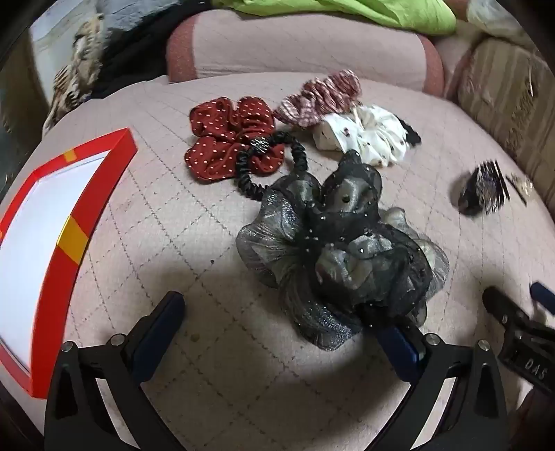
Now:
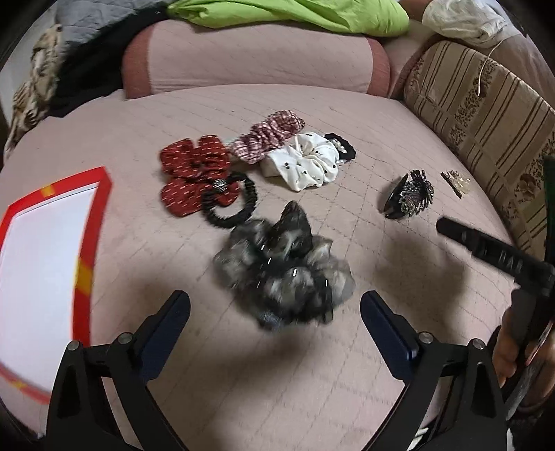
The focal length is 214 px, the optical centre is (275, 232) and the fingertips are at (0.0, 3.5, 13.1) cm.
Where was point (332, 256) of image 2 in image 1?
[410, 228]
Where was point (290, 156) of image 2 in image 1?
[350, 122]
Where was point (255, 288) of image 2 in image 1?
[301, 270]
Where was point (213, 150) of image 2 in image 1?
[255, 111]
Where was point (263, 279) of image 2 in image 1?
[313, 256]
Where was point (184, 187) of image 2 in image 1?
[214, 146]
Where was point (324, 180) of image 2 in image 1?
[391, 159]
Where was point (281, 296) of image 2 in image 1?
[349, 275]
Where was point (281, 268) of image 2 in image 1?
[344, 231]
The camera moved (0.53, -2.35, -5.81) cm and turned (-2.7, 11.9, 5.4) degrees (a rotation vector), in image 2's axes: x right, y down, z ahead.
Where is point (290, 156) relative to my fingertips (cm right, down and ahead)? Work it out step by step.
Match in image 1: (350, 122)
Lens distortion: too large to triangulate
Depth ≈ 22.6 cm
Right of the camera ≈ 1.6 cm
Down from the camera ≈ -8.3 cm
Offset = (right, down, depth) - fingertips = (1.6, -8.3, 22.6) - (0.0, 3.5, 13.1) = (1.6, -11.8, 9.5) cm
Is that point where the fingertips would close? no
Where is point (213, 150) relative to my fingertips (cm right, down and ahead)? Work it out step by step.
Match in image 1: (255, 111)
Lens distortion: too large to triangulate
Depth ≈ 21.7 cm
Right of the camera ≈ -6.9 cm
Down from the camera ≈ -9.0 cm
Offset = (right, down, depth) - fingertips = (-6.9, -9.0, 21.7) - (0.0, 3.5, 13.1) = (-6.9, -12.5, 8.6) cm
Is that point where the fingertips would close? no
